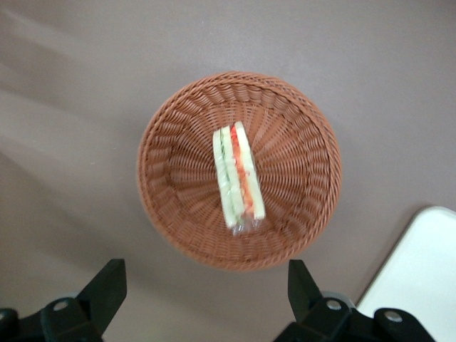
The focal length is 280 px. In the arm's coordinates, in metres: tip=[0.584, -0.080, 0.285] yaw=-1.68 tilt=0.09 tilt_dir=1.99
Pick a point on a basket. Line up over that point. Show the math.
Basket: at (171, 214)
Where the gripper would land: (231, 182)
Error right in the image ≈ -0.100 m
Error up in the image ≈ -0.066 m
Image right, in the arm's axes = (cos(yaw), sin(yaw)) = (cos(-1.68), sin(-1.68)) = (-0.109, -0.994)
Image up, in the arm's axes = (-sin(yaw), cos(yaw)) = (0.994, -0.109)
Move = error right × image right + error up × image up = -0.100 × (-0.109, -0.994) + (-0.066) × (0.994, -0.109) = (-0.055, 0.107) m
New position = tip + move = (0.584, -0.080) + (-0.055, 0.107) = (0.529, 0.027) m
Length of the move = √((-0.055)² + 0.107²) = 0.120 m
Lined up already (within 0.02 m)? 0.120 ≥ 0.02, so no
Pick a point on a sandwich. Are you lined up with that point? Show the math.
Sandwich: at (238, 178)
Where the gripper would land: (231, 182)
Error right in the image ≈ 0.009 m
Error up in the image ≈ 0.005 m
Image right, in the arm's axes = (cos(yaw), sin(yaw)) = (cos(-1.68), sin(-1.68)) = (-0.109, -0.994)
Image up, in the arm's axes = (-sin(yaw), cos(yaw)) = (0.994, -0.109)
Move = error right × image right + error up × image up = 0.009 × (-0.109, -0.994) + 0.005 × (0.994, -0.109) = (0.004, -0.009) m
New position = tip + move = (0.584, -0.080) + (0.004, -0.009) = (0.588, -0.089) m
Length of the move = √(0.004² + (-0.009)²) = 0.010 m
Lined up (within 0.02 m)? 0.010 < 0.02, so yes
